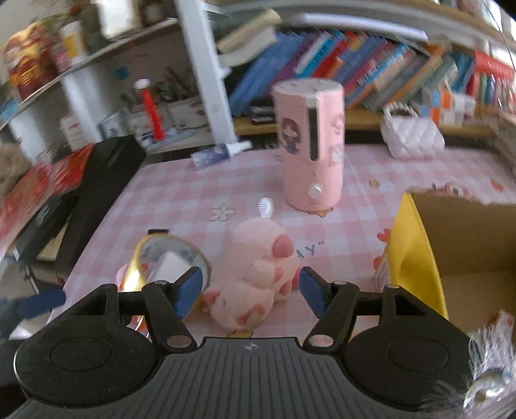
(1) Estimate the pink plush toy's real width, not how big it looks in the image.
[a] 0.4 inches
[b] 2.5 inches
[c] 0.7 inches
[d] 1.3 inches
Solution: b
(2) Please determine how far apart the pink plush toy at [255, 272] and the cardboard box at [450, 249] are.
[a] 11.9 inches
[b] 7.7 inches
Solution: b
